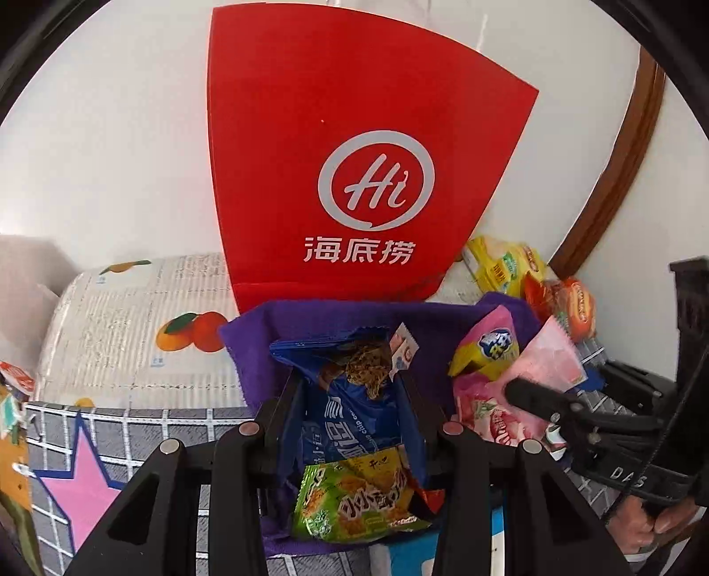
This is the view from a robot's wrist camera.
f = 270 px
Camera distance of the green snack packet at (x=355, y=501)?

5.0 inches

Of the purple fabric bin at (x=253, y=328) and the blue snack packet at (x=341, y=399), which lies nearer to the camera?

the blue snack packet

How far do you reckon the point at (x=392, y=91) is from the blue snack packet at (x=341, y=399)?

6.5 inches

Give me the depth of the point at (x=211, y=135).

4.8 inches

